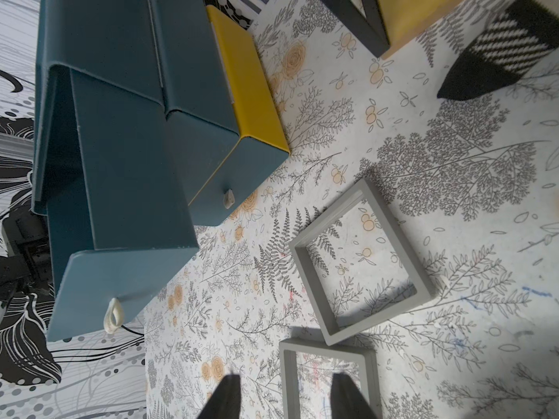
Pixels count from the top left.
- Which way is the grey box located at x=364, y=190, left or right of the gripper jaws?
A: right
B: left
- A
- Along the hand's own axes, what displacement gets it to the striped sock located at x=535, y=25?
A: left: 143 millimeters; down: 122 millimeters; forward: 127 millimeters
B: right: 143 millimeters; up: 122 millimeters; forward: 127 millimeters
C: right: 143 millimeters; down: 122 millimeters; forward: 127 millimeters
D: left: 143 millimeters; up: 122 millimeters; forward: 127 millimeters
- B
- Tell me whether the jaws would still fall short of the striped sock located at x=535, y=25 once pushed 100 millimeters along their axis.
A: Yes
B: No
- A
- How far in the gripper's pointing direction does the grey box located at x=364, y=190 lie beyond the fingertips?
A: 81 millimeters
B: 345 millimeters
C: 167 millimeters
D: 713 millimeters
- C
